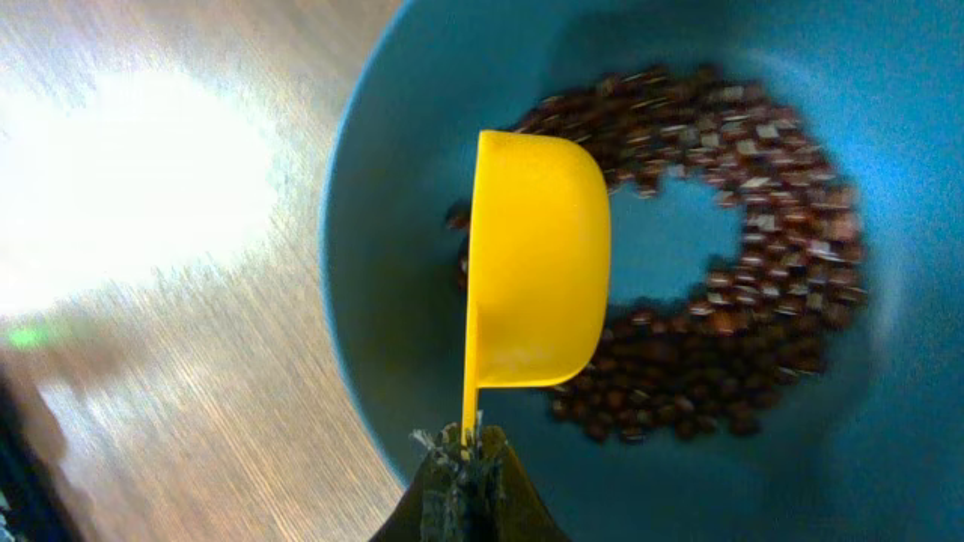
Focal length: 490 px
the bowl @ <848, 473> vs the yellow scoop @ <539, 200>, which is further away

The bowl, by depth.

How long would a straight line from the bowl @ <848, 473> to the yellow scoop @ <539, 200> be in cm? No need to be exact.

11 centimetres or so.

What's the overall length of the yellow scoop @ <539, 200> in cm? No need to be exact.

Maybe 6 centimetres.

